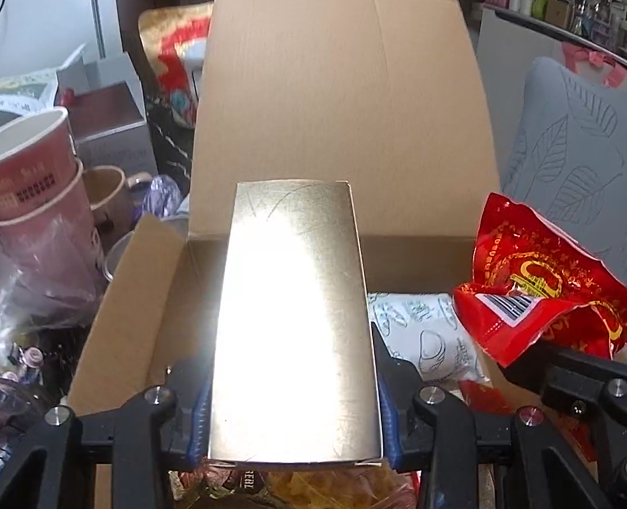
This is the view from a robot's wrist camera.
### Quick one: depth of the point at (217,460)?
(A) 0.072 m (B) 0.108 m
A

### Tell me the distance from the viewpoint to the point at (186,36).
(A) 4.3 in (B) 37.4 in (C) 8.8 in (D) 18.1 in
C

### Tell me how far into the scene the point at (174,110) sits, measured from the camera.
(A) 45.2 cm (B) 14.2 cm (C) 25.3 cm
C

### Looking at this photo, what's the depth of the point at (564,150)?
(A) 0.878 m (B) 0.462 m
B

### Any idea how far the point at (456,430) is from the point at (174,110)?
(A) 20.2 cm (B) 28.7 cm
B

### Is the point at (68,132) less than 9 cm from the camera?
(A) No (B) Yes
A

